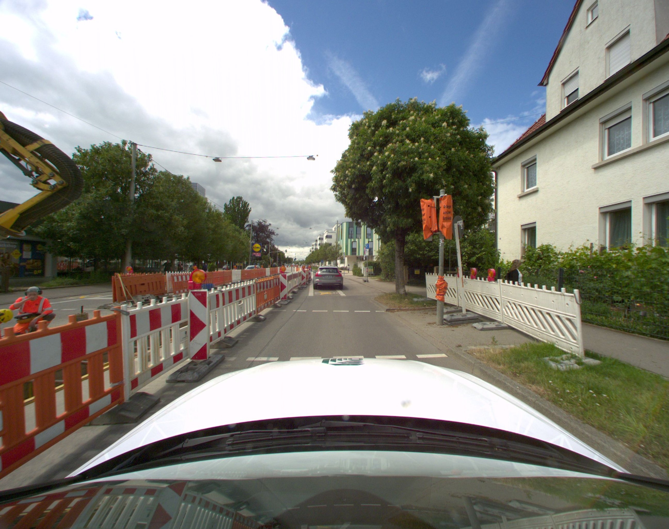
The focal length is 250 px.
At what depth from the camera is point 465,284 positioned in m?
7.28

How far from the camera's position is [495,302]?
19.3 feet

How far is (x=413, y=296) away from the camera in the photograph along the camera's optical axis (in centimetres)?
1042

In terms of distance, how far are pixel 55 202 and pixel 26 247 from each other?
19186 mm

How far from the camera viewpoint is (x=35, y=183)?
466cm

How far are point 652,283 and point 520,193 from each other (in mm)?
8909

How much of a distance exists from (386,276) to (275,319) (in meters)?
16.7

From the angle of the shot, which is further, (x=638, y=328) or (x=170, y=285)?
(x=170, y=285)

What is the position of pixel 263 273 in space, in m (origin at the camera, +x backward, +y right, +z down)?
(-29.94, -8.99, 1.20)

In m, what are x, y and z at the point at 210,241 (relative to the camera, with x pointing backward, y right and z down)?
(-32.12, -16.46, -2.75)

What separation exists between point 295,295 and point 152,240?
14206mm

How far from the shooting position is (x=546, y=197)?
11143mm

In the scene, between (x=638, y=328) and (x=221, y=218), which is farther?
(x=221, y=218)

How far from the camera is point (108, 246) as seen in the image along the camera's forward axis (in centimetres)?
1674

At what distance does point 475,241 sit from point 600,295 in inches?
448

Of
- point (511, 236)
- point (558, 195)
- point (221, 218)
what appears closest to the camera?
point (558, 195)

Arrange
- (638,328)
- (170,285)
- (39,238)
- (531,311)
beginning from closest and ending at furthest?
(531,311) < (638,328) < (170,285) < (39,238)

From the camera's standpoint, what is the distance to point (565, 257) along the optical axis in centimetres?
981

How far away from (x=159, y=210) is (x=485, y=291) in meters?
22.8

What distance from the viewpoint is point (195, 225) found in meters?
28.7

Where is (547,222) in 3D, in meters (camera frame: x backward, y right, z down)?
(-11.06, 9.18, -1.77)

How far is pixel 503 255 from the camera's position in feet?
45.7
